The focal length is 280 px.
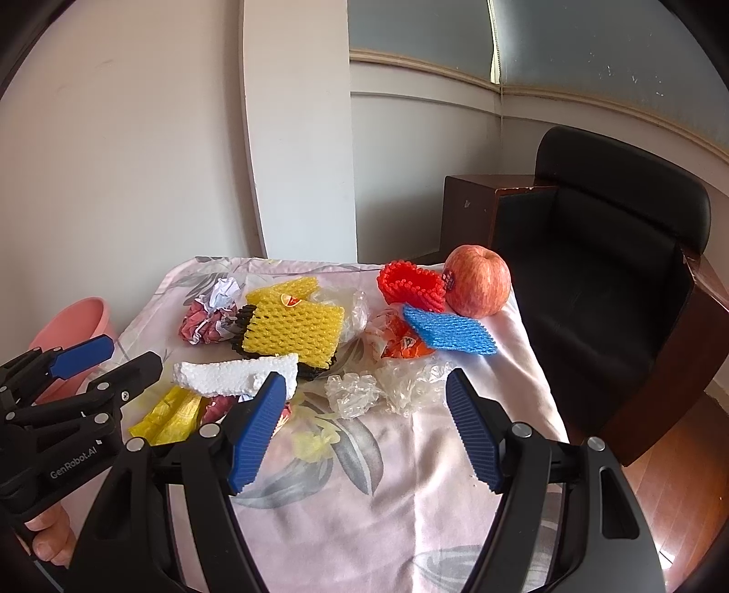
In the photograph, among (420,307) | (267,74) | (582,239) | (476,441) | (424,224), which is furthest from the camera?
(424,224)

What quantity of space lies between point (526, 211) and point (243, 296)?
2.677 feet

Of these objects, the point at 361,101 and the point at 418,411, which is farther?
the point at 361,101

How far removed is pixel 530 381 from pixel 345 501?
177 mm

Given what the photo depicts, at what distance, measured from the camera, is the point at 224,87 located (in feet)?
1.637

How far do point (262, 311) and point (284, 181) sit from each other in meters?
0.514

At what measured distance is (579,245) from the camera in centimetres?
77.7

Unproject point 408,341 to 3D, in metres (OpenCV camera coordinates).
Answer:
(0.036, 0.034, 0.229)

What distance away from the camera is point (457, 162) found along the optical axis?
1.168 m

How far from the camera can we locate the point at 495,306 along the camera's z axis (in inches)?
10.92

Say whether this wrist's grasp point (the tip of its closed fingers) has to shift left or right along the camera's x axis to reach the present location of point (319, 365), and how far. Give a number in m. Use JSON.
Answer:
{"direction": "left", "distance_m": 0.036}

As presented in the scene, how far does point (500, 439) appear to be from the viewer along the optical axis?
7.0 cm

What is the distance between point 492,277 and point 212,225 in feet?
2.352

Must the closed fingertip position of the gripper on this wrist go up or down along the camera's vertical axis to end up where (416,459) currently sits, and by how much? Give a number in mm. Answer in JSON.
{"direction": "down", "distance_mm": 76}

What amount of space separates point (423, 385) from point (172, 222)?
751 mm

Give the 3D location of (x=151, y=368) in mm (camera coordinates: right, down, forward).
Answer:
(-120, 38, 120)

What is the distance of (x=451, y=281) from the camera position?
0.287m

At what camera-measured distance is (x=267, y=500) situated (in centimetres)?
14.6

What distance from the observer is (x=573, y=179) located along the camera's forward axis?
762mm

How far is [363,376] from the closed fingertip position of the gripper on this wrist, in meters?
0.070

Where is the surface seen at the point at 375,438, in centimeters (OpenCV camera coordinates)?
(0.8, 10.3, 19.2)

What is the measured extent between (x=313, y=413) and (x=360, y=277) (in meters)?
0.193

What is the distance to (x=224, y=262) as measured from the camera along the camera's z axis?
1.332ft

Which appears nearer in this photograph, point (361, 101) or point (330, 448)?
point (330, 448)

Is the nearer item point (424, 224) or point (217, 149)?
point (217, 149)

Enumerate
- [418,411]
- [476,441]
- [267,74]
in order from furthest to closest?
[267,74]
[418,411]
[476,441]

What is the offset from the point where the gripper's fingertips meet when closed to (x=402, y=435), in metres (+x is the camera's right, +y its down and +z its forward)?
(0.027, 0.065, 0.063)
